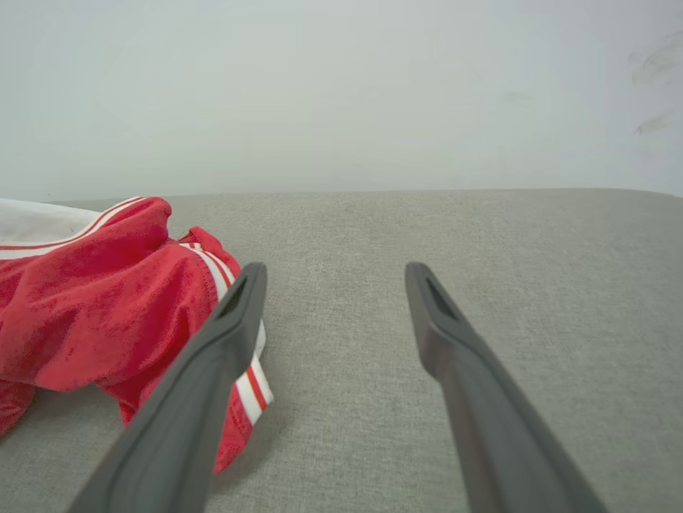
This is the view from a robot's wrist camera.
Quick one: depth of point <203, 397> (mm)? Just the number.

67

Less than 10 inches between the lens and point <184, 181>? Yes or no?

no

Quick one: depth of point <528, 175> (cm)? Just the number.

56.6

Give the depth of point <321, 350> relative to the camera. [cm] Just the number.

22.6

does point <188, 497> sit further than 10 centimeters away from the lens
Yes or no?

no

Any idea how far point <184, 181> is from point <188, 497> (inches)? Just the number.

26.9

